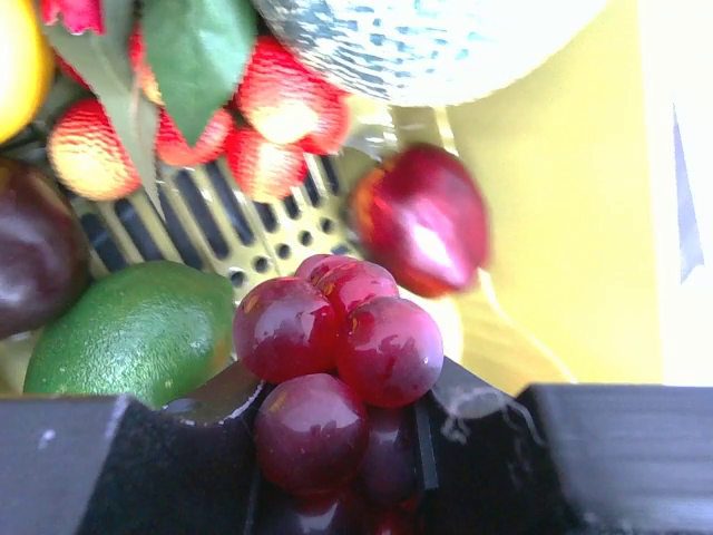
[request] camera to point (x=603, y=388) distance pls
Roughly is fine.
[reply] around 3 centimetres
[request] Could you estimate how far point (x=15, y=117) is from the camera? Roughly is fine.
[reply] around 15 centimetres
[request] quick check: point (x=6, y=211) or point (x=406, y=251) closer to cam?
[reply] point (x=6, y=211)
[request] From the camera, how far is point (x=332, y=109)? Roughly is fine.
[reply] around 20 centimetres
[request] Work out how far point (x=521, y=17) is from the camera's viewpoint. Roughly is fine.
[reply] around 11 centimetres
